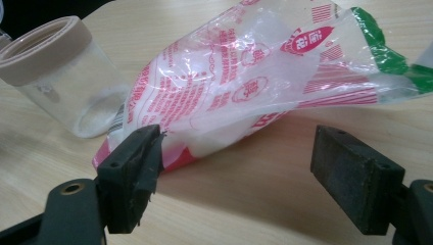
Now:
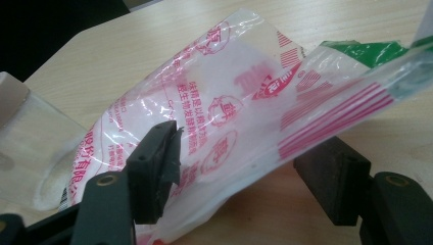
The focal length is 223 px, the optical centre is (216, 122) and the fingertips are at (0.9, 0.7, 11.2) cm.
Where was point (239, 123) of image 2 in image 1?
[264, 69]
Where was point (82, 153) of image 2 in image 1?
[139, 82]
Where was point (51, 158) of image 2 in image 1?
[89, 101]
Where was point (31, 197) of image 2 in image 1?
[71, 128]
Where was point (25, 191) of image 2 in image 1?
[67, 121]
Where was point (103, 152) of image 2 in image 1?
[156, 82]
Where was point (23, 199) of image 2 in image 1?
[67, 126]
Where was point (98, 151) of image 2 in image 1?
[152, 81]
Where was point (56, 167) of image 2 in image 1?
[93, 107]
